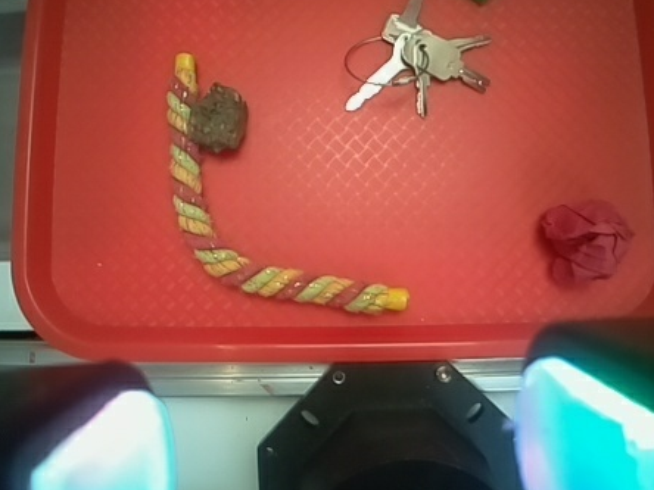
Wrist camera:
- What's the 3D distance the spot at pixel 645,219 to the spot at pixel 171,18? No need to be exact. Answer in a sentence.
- The distance is about 32 centimetres.
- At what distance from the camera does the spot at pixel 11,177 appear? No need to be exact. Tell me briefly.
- About 30 centimetres from the camera.
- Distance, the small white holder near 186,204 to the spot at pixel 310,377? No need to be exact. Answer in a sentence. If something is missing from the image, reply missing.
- missing
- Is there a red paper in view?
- yes
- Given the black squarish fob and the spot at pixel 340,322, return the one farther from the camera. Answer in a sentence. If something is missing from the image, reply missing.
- missing
